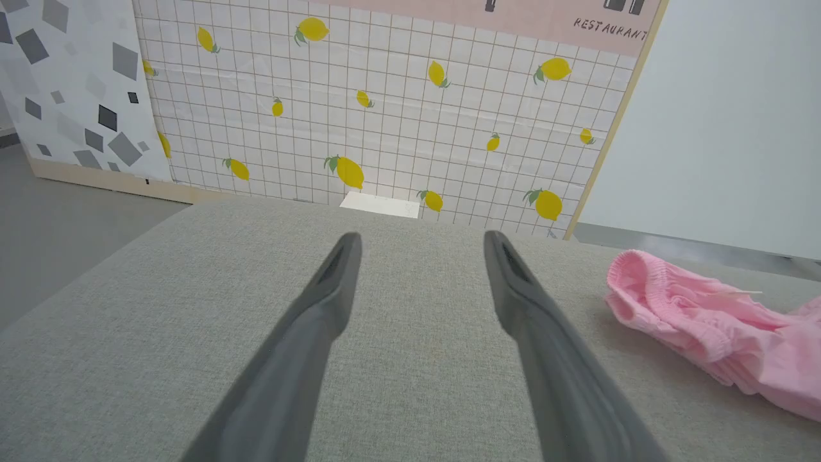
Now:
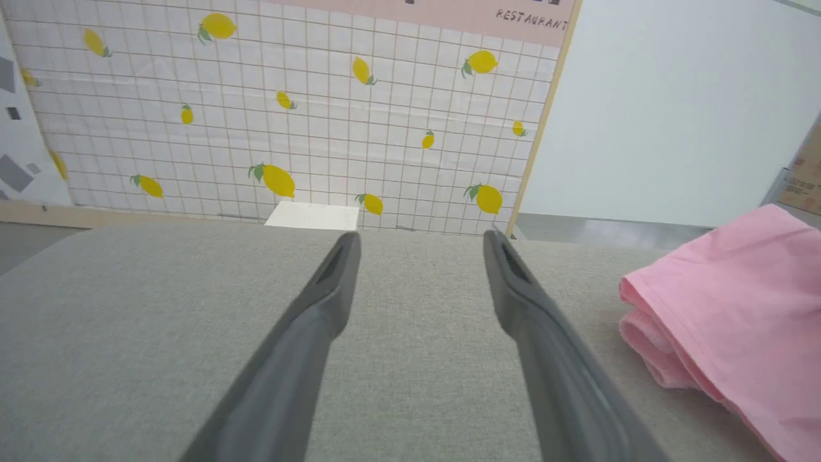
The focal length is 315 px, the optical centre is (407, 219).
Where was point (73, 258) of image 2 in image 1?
[208, 221]
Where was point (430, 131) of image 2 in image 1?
[496, 134]
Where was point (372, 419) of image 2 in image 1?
[469, 369]
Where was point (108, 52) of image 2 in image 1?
[216, 49]
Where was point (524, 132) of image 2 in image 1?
[592, 140]
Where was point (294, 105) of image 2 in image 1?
[371, 104]
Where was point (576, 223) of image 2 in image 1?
[635, 237]
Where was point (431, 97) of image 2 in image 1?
[501, 102]
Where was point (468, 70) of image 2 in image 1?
[540, 77]
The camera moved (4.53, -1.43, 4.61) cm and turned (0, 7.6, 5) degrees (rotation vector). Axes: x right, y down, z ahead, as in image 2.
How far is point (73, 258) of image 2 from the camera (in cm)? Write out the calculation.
Same point in image 1: (208, 221)
Lens distortion: too large to triangulate
Depth ~ 30.4 cm
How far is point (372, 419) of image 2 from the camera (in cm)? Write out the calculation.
Same point in image 1: (469, 369)
Lens distortion: small
Without the rotation = (469, 369) rotated by (0, -7.6, -5) degrees = (439, 362)
Disparity in x = 439 - 372 = 67 px
Pixels from centre = 439 - 407 = 32 px
Depth = (focal length * move right - pixels from centre * move ahead) / disparity = (315 * 4.53 - 32 * 4.61) / 67 = (1426.95 - 147.52) / 67 = 1279.43 / 67 = 19.1 cm
